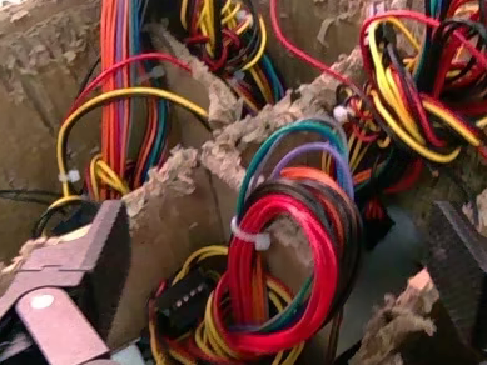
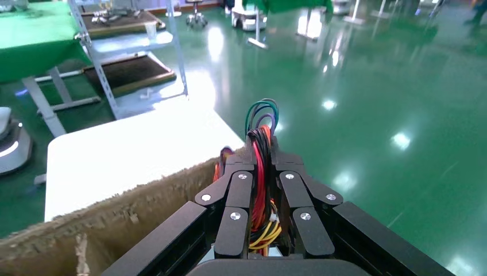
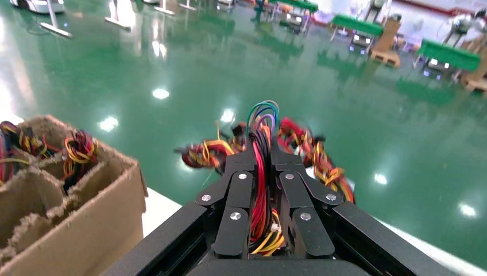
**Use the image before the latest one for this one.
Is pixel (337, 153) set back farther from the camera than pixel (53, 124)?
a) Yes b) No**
a

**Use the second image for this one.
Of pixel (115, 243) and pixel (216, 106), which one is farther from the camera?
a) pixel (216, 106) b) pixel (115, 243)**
a

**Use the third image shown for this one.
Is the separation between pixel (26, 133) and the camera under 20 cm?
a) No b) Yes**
a

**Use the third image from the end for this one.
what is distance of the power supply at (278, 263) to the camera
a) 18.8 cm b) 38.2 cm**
a

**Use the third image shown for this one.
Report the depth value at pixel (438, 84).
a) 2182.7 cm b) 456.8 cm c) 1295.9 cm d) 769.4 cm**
b

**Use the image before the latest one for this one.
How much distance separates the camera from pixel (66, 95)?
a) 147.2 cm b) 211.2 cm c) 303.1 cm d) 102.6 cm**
b

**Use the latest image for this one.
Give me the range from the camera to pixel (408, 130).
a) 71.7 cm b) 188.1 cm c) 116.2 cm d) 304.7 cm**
d

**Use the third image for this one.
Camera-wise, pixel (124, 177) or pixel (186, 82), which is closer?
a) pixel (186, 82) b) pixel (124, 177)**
b

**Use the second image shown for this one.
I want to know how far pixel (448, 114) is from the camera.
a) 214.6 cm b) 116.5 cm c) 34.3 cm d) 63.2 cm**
a

